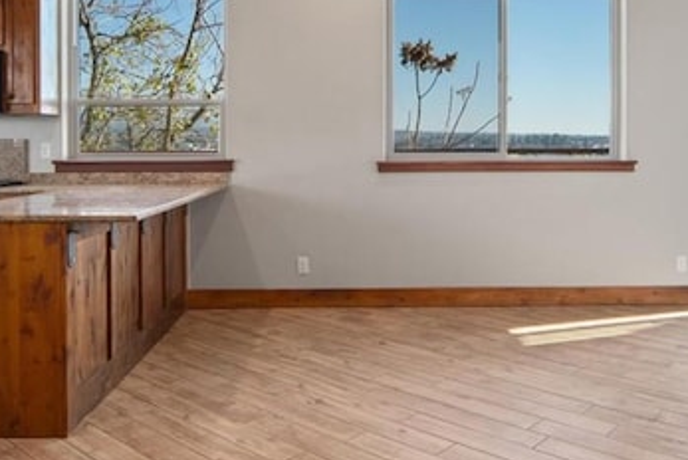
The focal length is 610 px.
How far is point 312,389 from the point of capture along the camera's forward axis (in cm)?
302

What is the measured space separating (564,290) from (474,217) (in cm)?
85

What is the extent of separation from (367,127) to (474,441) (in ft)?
8.09

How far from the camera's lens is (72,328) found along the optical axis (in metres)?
2.58

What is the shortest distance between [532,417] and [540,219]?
2091mm

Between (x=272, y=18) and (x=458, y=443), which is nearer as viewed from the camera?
(x=458, y=443)

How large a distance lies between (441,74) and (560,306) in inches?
75.1

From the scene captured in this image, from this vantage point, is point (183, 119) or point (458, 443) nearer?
point (458, 443)

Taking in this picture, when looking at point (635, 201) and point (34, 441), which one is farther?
point (635, 201)

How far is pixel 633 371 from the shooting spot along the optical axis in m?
3.19

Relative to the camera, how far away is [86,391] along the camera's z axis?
8.98 feet

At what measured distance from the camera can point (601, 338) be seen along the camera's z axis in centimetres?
375

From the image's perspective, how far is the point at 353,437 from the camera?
2530 millimetres

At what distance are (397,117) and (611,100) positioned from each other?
1.64m

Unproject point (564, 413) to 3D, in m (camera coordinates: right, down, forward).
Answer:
(0.95, 0.78, 2.71)

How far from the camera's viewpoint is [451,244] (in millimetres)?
4475

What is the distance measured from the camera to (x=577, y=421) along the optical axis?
2631 millimetres

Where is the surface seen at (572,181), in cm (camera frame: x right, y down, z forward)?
(168, -37, 444)

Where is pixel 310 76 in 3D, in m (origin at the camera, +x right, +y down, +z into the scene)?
(-0.24, -1.11, 4.31)

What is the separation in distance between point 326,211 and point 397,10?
5.17ft

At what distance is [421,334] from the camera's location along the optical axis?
387 centimetres
